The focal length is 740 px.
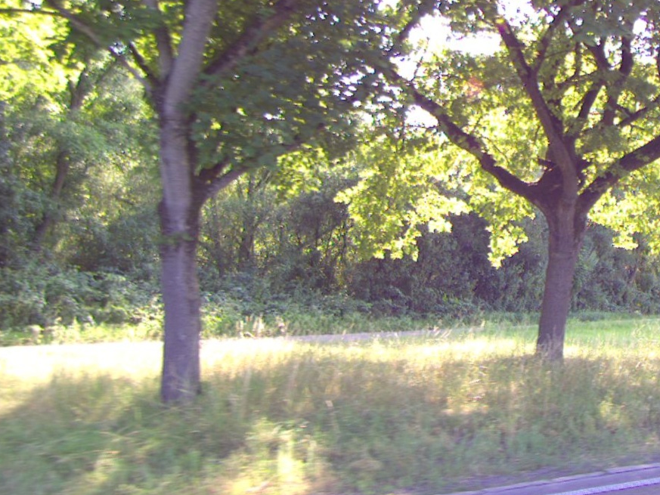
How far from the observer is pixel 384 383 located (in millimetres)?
9158

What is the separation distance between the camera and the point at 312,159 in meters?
14.4

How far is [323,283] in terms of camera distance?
31.0 metres

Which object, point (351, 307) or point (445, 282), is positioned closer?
point (351, 307)

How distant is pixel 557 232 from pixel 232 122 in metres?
8.12

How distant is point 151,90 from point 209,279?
20789 millimetres

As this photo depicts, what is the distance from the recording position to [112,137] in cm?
3070

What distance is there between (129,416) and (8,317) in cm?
1501

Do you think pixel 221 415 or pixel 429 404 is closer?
pixel 221 415

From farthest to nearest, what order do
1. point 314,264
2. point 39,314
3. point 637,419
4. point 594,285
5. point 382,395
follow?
point 594,285 > point 314,264 > point 39,314 > point 382,395 > point 637,419

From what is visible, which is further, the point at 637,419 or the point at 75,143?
the point at 75,143

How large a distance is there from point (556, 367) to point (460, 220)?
22.9 m

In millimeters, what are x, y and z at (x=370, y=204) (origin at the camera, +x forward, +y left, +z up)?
(19228, -1096, 1047)

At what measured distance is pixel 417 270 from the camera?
103 ft

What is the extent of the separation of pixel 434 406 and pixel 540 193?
767cm

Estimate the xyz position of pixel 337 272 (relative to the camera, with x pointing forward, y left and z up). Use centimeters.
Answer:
(3104, -40, -100)

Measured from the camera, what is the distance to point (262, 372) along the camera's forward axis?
30.4 feet

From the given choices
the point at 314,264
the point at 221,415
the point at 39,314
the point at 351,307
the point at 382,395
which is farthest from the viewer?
the point at 314,264

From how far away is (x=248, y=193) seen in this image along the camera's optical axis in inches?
1351

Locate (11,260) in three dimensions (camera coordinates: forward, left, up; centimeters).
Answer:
(2493, 956, -44)

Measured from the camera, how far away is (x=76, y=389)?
9339 millimetres

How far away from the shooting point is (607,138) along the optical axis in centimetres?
1246

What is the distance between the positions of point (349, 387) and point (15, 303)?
15.0 metres
